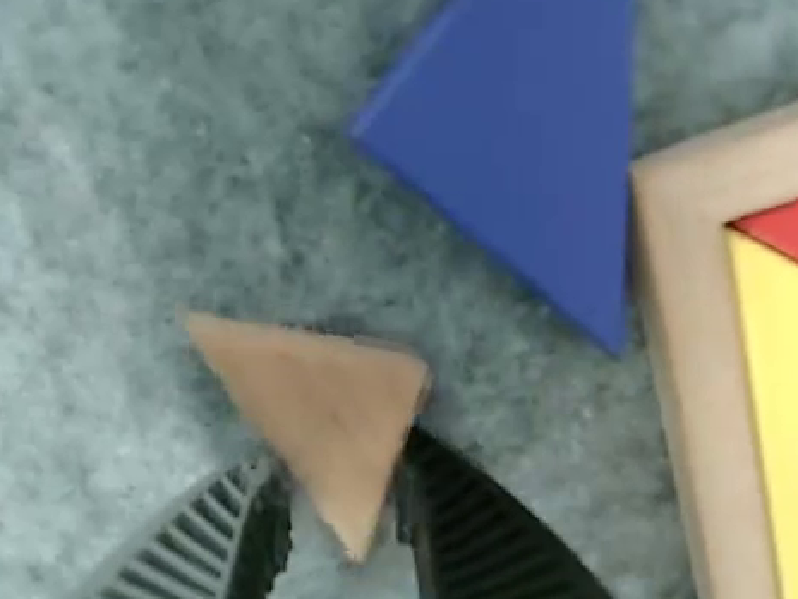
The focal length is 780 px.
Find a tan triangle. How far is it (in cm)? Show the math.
Pixel: (333, 400)
Endpoints: (269, 441), (393, 348)
Apparent size = √((393 − 269)² + (441 − 348)²) = 155 px
Actual size ≈ 2.2 cm
Distance from the camera = focal length × actual size ÷ apparent size = 780 × 2.2 ÷ 155 = 11.1 cm
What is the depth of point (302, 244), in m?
0.109
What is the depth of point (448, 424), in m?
0.122
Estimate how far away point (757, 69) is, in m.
0.104
